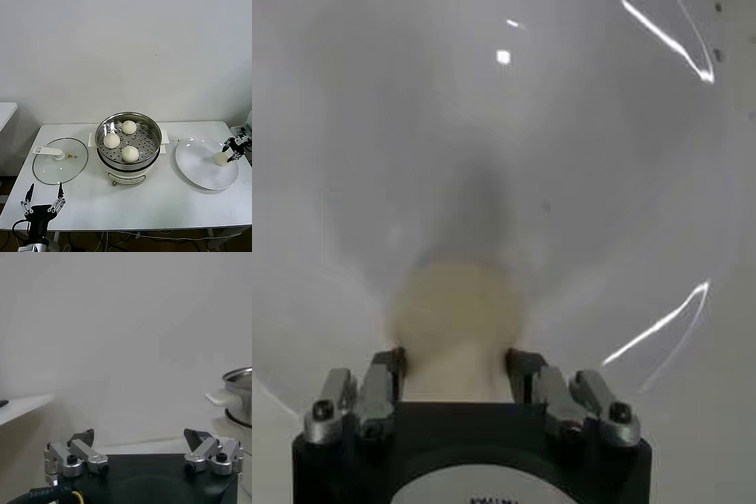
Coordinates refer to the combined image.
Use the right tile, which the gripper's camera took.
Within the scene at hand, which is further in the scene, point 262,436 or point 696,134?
point 696,134

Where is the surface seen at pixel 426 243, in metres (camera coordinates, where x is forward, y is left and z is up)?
(0.262, 0.046, 0.005)

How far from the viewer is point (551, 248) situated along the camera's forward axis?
282 mm

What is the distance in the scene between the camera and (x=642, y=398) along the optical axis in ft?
0.976

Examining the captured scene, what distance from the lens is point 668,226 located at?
0.299m

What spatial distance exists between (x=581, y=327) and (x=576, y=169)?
0.320 feet

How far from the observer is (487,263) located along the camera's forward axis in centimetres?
27.0

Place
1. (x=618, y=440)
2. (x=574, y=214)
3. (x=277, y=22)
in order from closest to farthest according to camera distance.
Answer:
(x=618, y=440)
(x=277, y=22)
(x=574, y=214)

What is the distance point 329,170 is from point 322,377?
120mm

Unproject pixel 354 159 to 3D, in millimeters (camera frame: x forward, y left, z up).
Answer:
(248, 86, 53)

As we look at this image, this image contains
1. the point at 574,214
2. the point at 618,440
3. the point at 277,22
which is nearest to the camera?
the point at 618,440

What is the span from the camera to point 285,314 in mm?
242

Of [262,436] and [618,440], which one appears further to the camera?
[262,436]

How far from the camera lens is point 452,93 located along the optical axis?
0.860ft

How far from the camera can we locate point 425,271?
0.854 feet

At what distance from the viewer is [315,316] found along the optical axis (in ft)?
0.808

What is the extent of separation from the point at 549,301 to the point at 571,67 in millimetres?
143

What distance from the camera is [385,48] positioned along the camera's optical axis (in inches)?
9.81

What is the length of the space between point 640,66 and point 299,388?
0.280 m

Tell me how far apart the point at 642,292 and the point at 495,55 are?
0.561 feet

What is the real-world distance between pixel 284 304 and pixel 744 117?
31.1 cm

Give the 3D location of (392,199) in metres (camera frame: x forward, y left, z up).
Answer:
(0.256, 0.066, 0.031)
